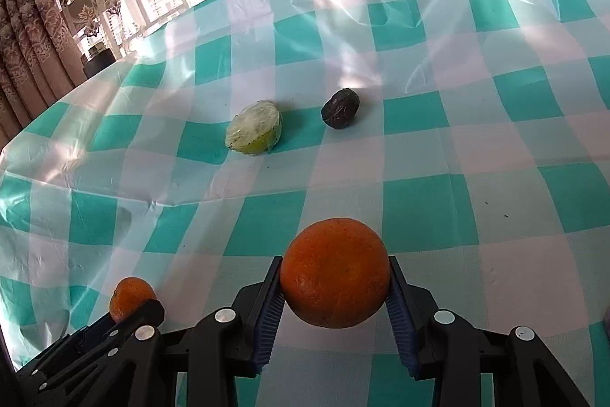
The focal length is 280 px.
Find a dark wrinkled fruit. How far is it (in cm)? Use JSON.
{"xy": [338, 112], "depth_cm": 23.2}
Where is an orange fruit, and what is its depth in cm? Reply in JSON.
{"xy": [336, 266], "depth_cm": 9.4}
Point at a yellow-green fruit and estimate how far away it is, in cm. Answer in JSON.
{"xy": [254, 130], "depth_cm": 24.0}
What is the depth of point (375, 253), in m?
0.100
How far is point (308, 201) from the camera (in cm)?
19.8
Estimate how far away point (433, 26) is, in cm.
22.9
